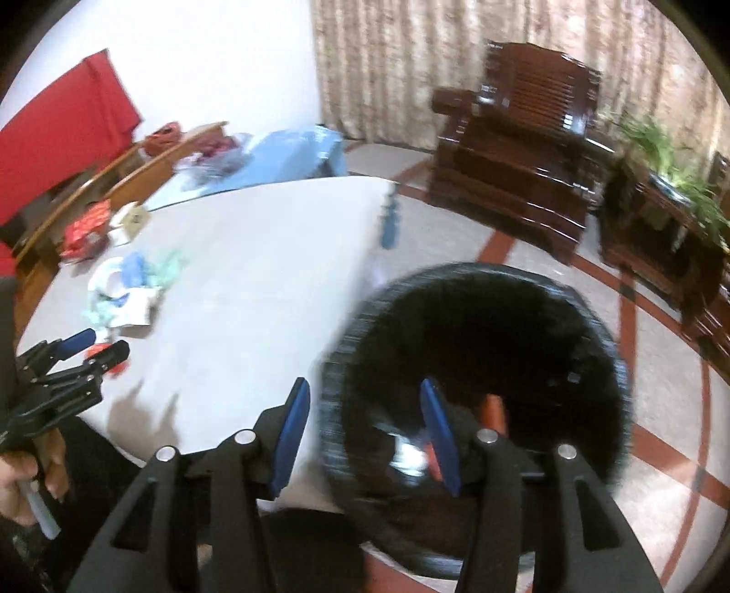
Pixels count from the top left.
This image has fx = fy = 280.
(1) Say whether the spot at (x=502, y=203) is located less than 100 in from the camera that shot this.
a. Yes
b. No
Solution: a.
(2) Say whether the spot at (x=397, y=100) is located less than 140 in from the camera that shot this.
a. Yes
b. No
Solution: a.
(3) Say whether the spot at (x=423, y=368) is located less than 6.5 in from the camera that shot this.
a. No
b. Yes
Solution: a.
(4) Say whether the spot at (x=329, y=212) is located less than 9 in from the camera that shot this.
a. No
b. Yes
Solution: a.
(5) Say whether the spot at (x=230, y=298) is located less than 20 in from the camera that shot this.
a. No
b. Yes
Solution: b.
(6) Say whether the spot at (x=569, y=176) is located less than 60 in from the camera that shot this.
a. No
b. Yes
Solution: b.
